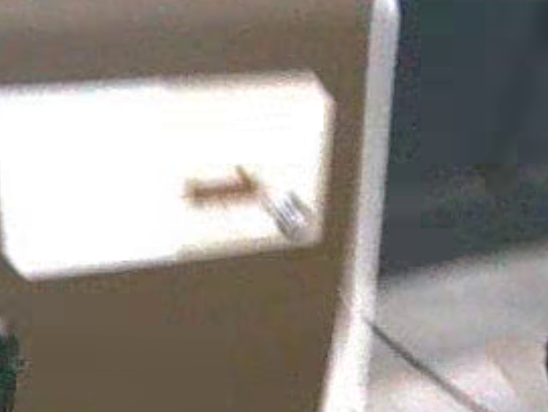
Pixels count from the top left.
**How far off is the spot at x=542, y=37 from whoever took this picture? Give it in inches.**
Close to 39.1 in.

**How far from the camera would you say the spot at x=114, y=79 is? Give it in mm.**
230 mm.

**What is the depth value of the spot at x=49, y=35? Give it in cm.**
Roughly 22.1 cm.

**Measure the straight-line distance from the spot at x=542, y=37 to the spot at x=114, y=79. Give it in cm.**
85.7 cm

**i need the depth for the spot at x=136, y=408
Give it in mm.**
I'd say 271 mm.

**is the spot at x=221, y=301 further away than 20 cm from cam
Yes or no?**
yes

